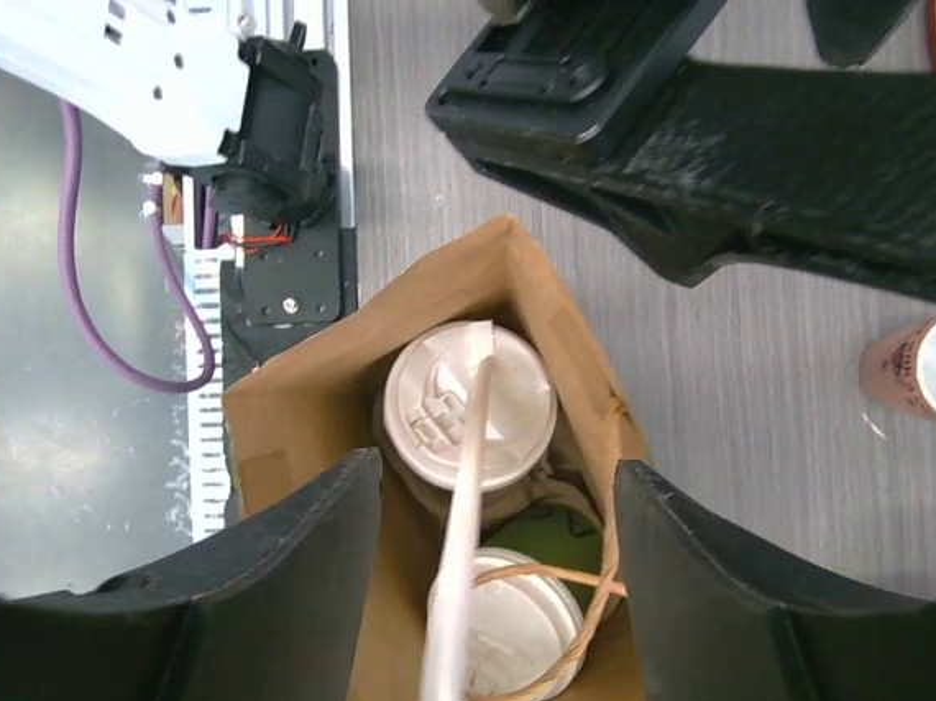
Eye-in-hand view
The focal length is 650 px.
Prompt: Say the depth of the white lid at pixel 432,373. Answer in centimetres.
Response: 32.4 cm

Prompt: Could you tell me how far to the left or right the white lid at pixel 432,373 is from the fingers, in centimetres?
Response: 3.5 cm left

